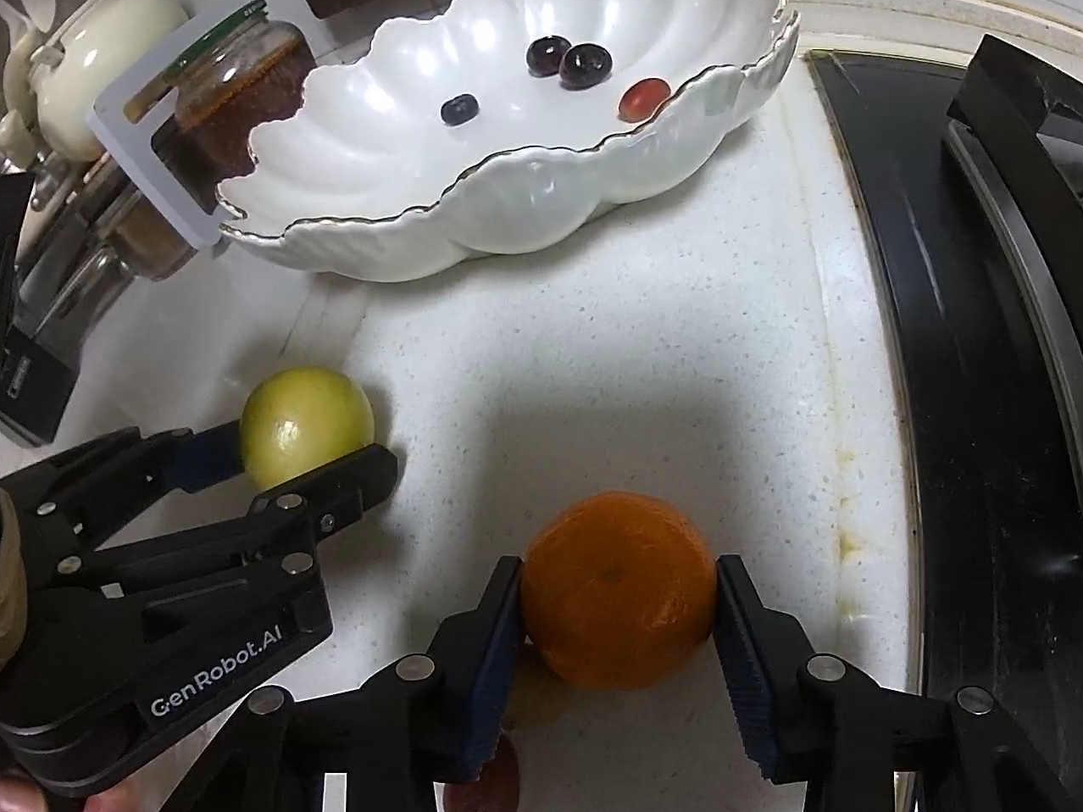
Say which is nearer to the lens: the bowl at (527, 219) or the round orange tangerine at (618, 589).
Answer: round orange tangerine
How far should the jaws open to grab the round orange tangerine at (618, 589) in centimetres? Just the number.
Answer: 4.1
